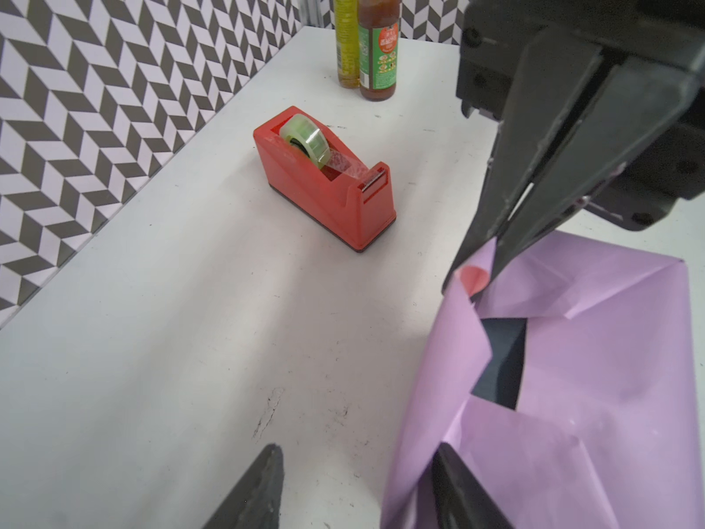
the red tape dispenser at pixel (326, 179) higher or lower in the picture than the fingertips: Higher.
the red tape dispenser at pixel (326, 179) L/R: Left.
